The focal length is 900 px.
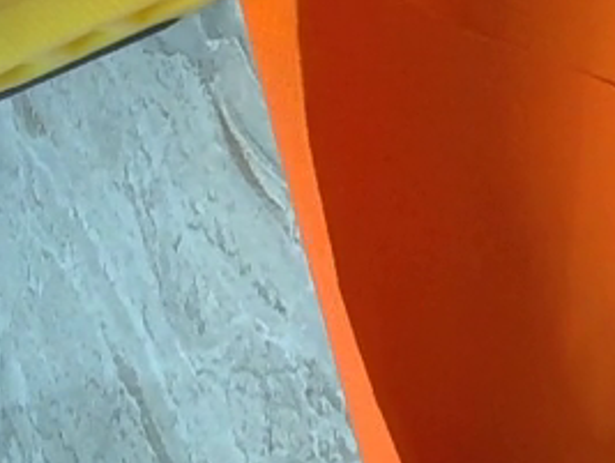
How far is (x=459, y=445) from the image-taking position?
9.7 cm

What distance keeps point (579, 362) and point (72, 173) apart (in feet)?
0.444

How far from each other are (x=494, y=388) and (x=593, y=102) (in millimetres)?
32

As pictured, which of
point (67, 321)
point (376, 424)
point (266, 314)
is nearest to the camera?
point (376, 424)

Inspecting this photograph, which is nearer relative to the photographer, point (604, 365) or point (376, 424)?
point (604, 365)

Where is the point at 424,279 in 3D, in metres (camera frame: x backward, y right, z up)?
(-0.100, 0.013, -0.005)

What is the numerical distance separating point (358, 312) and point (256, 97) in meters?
0.043

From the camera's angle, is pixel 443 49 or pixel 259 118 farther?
pixel 259 118

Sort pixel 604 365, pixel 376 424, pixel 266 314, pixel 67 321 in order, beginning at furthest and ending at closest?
pixel 67 321, pixel 266 314, pixel 376 424, pixel 604 365

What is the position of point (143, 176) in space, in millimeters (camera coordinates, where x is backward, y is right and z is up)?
(-167, -29, 10)

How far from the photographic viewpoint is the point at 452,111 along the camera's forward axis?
0.096m

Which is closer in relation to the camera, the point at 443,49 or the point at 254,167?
the point at 443,49

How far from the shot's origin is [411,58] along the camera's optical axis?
100 mm

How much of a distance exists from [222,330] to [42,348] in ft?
0.265

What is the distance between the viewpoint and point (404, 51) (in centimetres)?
10.1

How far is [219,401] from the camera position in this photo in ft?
0.477

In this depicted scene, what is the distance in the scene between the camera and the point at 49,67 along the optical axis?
132 millimetres

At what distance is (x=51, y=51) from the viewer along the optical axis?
0.394ft

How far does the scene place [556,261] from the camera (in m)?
0.086

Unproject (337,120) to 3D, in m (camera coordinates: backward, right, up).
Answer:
(-0.107, 0.004, 0.013)

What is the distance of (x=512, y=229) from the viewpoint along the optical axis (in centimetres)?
9.0

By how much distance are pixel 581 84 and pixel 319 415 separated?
61 mm

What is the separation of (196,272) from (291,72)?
4.2 cm
